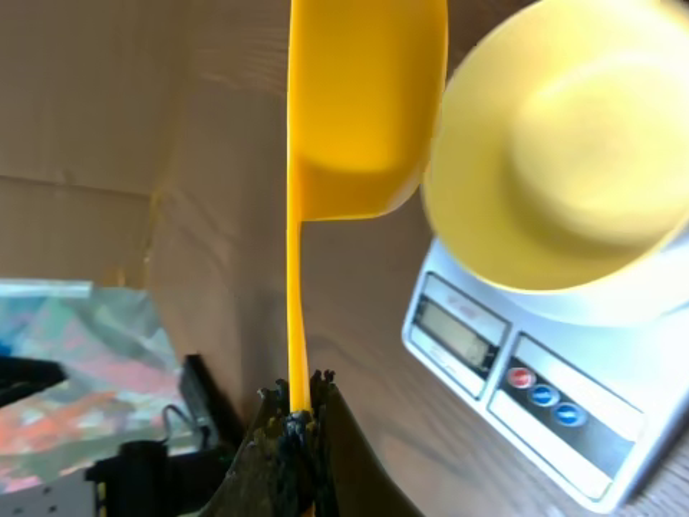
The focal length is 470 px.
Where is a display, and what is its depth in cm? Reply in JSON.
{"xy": [444, 328], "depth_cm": 29.8}
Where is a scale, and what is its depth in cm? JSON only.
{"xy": [584, 389], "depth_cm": 22.2}
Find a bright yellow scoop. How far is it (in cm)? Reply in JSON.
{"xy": [358, 160], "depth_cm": 10.9}
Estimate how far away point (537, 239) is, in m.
0.222
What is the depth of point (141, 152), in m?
0.892
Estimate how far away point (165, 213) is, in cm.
89.7
